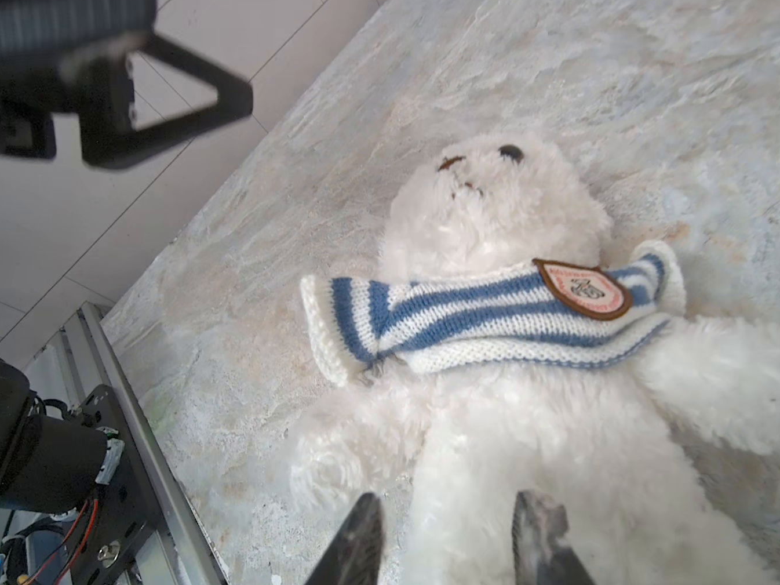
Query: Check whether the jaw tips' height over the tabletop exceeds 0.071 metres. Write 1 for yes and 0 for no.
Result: 1
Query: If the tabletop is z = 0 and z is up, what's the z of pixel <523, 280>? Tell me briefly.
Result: It's 0.093 metres up.
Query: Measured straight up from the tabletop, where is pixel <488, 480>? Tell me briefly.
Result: It's 0.095 metres up.
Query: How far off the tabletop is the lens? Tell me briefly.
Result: It's 0.222 metres up.
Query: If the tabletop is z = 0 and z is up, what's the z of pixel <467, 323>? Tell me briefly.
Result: It's 0.099 metres up.
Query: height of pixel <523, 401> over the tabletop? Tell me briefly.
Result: It's 0.089 metres up.
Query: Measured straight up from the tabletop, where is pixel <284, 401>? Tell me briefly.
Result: It's 0.000 metres up.
